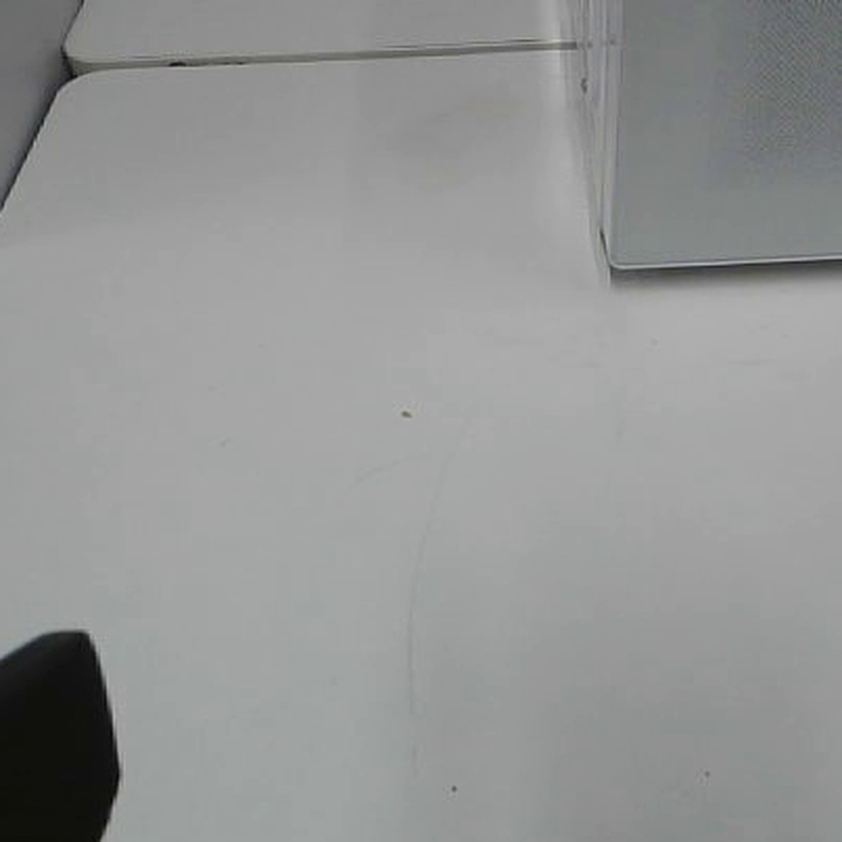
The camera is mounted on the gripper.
**What's the approach distance from the fingertips to the microwave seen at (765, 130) in cm? No need to be exact. Number only.**
40

**How far to the side of the end effector does the microwave lie in cm? No need to be exact.**
12 right

**Point the gripper at the microwave: going by the camera picture, up or down?**
up

